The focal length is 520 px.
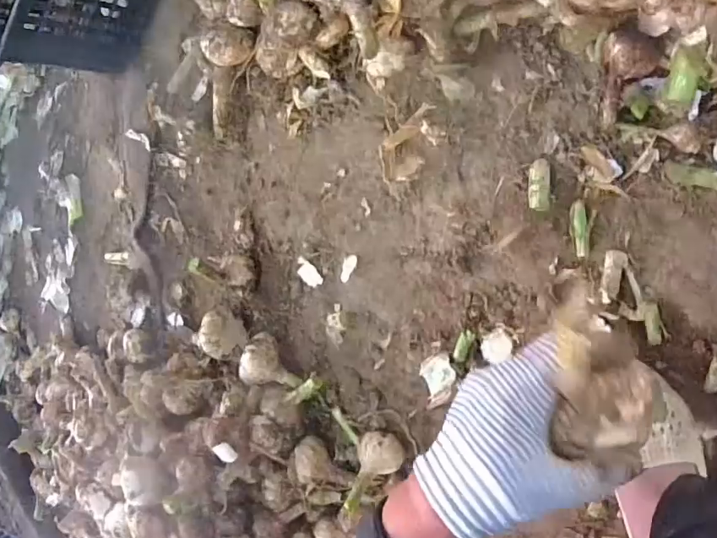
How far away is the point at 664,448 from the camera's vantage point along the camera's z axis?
1.185 ft

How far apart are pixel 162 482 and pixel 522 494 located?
0.48 meters

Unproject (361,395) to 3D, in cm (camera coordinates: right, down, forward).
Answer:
(0.1, 13.4, 54.9)

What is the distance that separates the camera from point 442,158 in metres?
0.47

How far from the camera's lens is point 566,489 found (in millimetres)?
228

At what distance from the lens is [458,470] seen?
10.06 inches

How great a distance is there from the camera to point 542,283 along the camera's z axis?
1.422 feet

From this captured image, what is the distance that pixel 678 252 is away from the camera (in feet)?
1.21

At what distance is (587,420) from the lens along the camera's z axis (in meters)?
0.23

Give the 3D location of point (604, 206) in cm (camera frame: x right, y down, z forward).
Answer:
(20.3, -5.8, 40.1)

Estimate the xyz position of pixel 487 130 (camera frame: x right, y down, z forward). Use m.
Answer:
(0.109, -0.127, 0.446)

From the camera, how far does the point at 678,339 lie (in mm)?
378

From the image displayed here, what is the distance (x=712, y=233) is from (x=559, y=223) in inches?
5.23

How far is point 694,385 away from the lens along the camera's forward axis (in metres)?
0.37
